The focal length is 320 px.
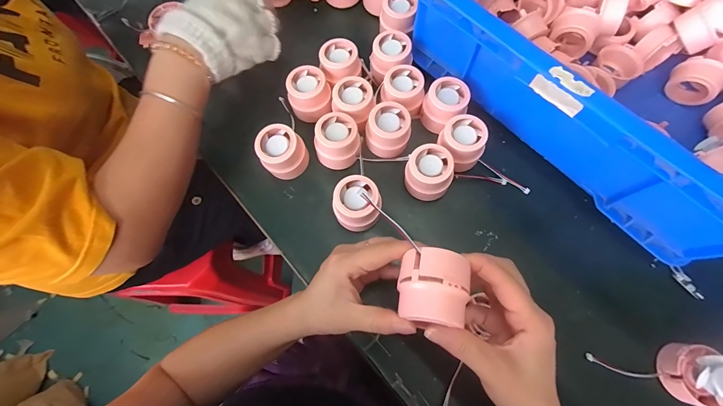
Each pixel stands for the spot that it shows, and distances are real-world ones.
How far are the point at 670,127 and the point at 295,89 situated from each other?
1.564 ft

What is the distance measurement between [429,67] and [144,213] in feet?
1.237

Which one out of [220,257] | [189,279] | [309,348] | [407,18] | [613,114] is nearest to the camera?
[613,114]

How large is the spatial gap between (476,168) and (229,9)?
32.9 centimetres

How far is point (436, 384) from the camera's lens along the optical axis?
319 mm

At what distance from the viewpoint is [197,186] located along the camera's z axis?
0.515 meters

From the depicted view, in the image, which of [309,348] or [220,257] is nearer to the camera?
[309,348]

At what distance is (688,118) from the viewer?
39.5 centimetres

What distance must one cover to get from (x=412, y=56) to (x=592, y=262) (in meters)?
0.332

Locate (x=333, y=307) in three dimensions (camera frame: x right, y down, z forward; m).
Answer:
(-0.024, 0.088, 0.267)

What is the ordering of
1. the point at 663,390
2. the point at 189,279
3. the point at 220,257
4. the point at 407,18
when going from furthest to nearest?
1. the point at 220,257
2. the point at 189,279
3. the point at 407,18
4. the point at 663,390

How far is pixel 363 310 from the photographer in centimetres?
25.0

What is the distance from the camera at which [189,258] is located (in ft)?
1.947

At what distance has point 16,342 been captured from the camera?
0.998 meters

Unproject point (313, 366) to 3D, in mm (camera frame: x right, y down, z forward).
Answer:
(-71, 242, 472)

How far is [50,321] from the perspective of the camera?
102.2cm

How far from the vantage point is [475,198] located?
383 mm

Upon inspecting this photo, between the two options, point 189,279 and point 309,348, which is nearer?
point 309,348

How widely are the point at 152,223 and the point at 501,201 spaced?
0.393 m

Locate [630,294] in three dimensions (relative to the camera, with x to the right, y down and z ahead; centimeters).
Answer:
(29.3, 10.0, 34.6)

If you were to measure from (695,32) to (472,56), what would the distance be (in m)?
0.260

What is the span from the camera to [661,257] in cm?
34.5
